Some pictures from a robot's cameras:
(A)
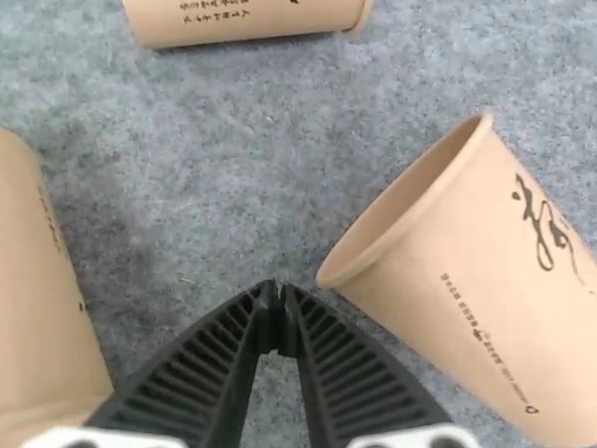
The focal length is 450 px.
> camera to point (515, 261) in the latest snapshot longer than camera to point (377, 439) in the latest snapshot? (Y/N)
Y
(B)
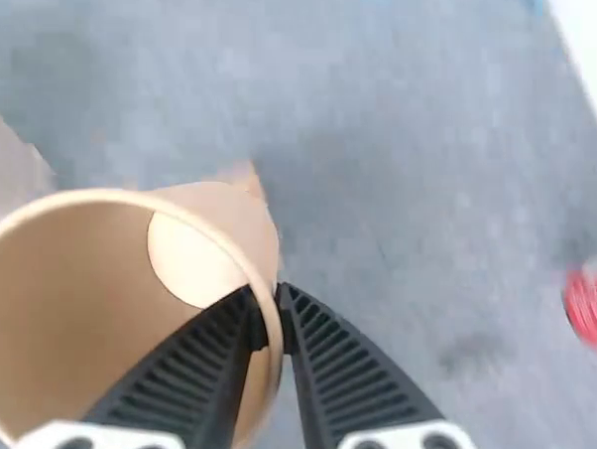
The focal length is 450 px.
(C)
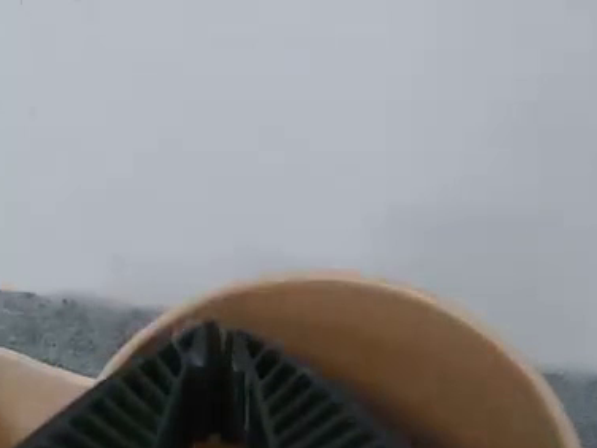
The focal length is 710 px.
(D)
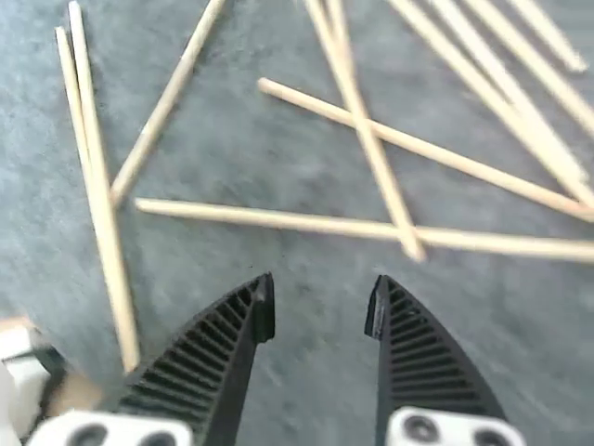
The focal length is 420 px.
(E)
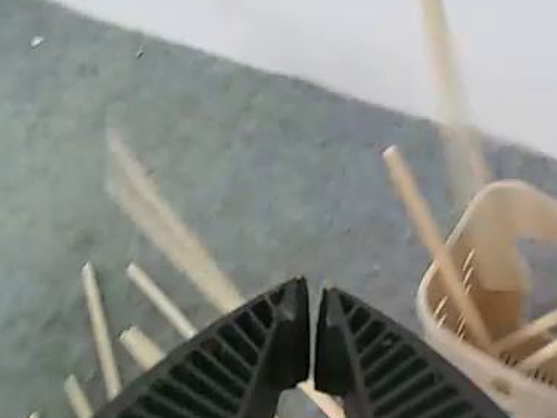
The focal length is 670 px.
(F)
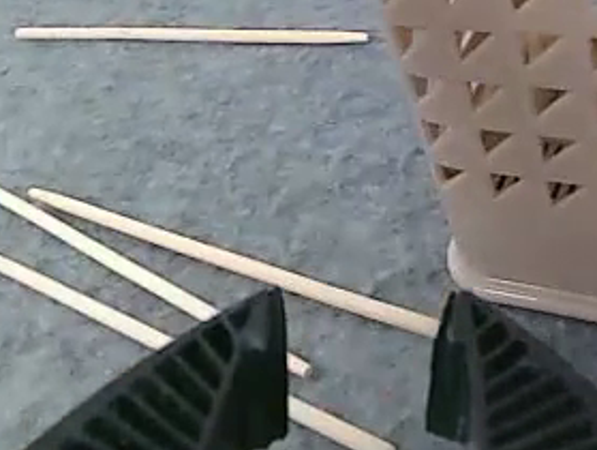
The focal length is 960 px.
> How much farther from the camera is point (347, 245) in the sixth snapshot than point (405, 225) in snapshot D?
0.148 m
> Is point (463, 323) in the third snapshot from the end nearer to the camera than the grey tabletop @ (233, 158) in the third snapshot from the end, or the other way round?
point (463, 323) in the third snapshot from the end
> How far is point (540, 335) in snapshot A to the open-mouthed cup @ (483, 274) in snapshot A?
0.022 m
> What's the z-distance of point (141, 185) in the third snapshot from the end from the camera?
0.196 m
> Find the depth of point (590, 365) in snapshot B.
0.360 m
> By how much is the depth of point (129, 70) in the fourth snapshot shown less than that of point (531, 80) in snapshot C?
0.073 m
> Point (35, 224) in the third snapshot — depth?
0.386 m
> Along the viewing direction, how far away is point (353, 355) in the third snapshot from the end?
0.168 m
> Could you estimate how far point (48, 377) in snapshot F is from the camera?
0.322 m
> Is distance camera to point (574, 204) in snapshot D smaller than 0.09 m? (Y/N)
N
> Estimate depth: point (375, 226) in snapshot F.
0.323 m
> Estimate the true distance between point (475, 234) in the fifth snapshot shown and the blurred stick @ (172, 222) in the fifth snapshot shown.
0.275 m
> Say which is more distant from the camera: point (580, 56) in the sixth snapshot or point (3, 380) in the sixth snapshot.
point (3, 380) in the sixth snapshot
